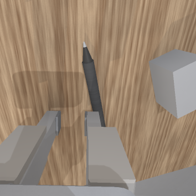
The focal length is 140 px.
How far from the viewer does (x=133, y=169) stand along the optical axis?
27.6cm

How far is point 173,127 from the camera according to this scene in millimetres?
247

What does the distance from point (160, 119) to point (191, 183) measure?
2533mm

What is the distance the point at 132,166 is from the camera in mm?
271

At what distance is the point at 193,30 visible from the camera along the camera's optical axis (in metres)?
0.161

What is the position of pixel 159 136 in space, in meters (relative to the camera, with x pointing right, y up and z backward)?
(0.099, -0.059, -0.249)

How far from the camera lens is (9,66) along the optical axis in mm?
120

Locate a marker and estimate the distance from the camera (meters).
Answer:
(92, 83), 0.144 meters

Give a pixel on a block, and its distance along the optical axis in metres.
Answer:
(179,81), 0.144 metres

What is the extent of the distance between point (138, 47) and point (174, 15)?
0.169 ft

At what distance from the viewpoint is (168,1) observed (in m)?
0.134

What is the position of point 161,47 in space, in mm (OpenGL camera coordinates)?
(74, 62, -160)

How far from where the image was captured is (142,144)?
0.810 ft

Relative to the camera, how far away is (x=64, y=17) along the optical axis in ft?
0.367
